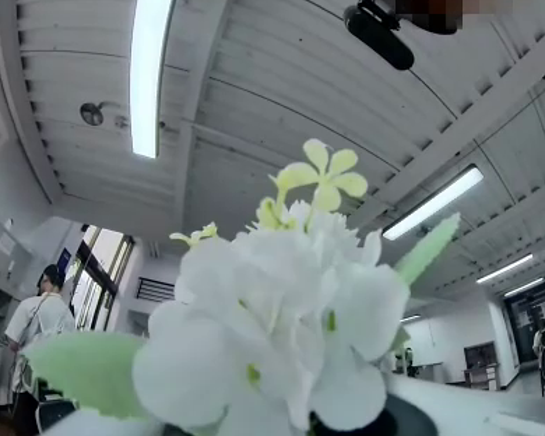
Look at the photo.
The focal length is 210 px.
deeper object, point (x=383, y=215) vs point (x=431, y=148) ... point (x=383, y=215)
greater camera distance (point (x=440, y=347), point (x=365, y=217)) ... point (x=440, y=347)
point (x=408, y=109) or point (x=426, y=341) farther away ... point (x=426, y=341)
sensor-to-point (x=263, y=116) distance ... 1.67 m
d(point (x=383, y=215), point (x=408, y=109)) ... 1.34 m
